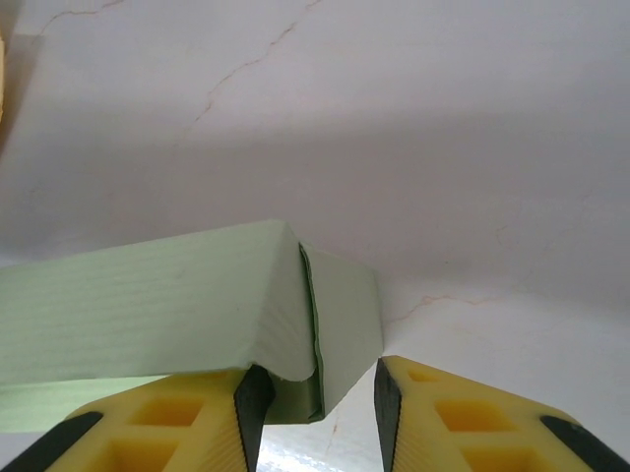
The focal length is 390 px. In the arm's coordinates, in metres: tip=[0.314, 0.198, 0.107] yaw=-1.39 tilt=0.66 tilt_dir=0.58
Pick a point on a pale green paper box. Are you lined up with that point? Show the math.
Pale green paper box: pixel (103, 322)
Where the gripper would land if it went straight down: (318, 374)
Offset right in the picture ≈ -0.047 m
Offset up in the picture ≈ 0.013 m
Picture right, in the arm's axes = (cos(yaw), sin(yaw)) = (cos(-1.39), sin(-1.39)) = (0.180, -0.984)
Picture up, in the arm's axes = (-sin(yaw), cos(yaw)) = (0.984, 0.180)
Move = offset right · picture right + offset up · picture up = -0.047 · (0.180, -0.984) + 0.013 · (0.984, 0.180) = (0.004, 0.049) m
Goal = tip + move = (0.314, 0.198) + (0.004, 0.049) = (0.318, 0.247) m
Distance to move = √(0.004² + 0.049²) = 0.049 m
Lined up (within 0.02 m)? 0.049 ≥ 0.02, so no
